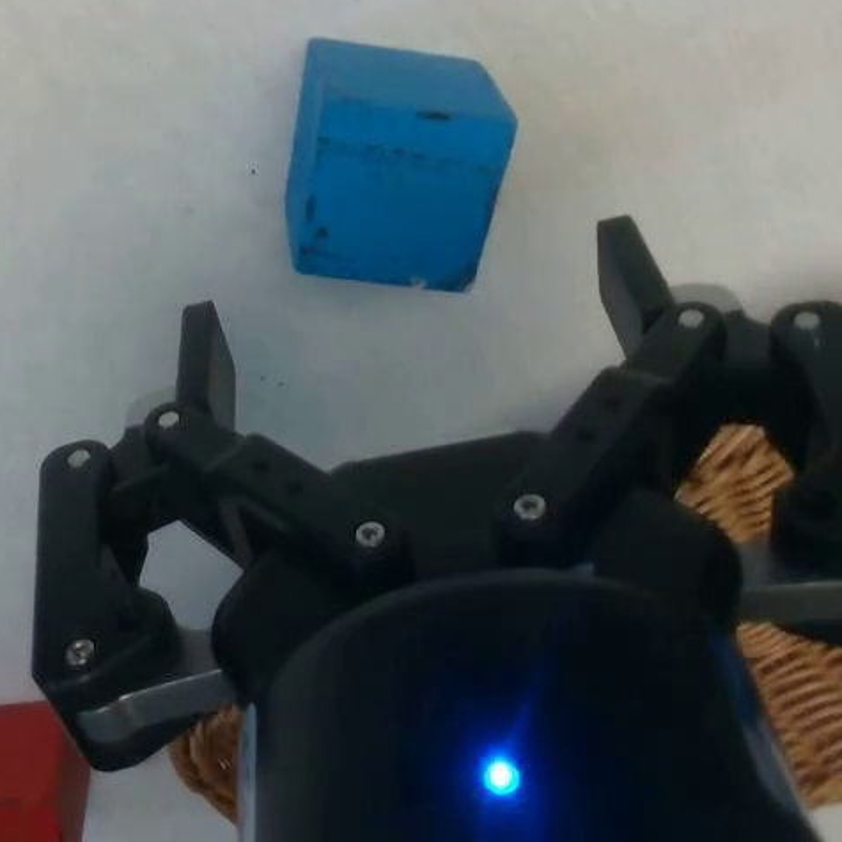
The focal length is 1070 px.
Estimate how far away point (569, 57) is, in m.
0.308
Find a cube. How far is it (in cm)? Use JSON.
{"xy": [397, 163], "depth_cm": 27.1}
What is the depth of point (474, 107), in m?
0.271
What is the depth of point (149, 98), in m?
0.310
